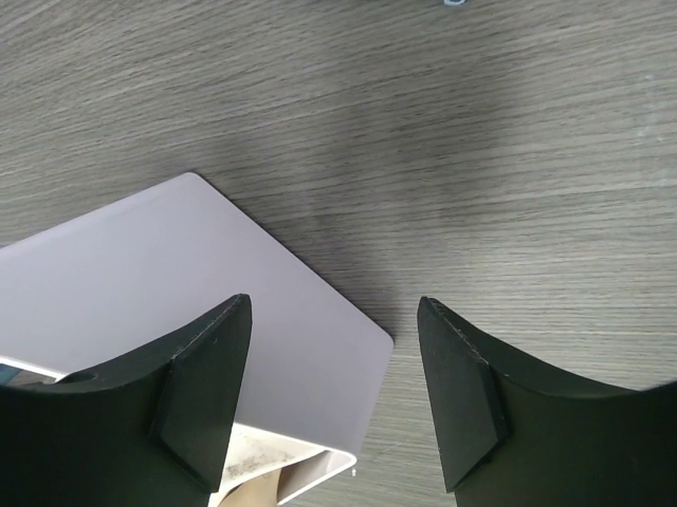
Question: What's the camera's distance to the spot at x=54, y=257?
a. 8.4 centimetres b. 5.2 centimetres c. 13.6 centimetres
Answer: c.

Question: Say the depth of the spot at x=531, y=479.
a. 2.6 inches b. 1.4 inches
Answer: a.

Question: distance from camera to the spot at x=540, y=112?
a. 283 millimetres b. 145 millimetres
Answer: b.

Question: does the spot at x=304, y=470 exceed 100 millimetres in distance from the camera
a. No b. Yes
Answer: b.

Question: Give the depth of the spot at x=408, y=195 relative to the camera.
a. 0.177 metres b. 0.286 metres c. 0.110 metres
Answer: a.

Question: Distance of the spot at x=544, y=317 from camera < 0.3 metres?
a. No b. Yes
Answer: b.

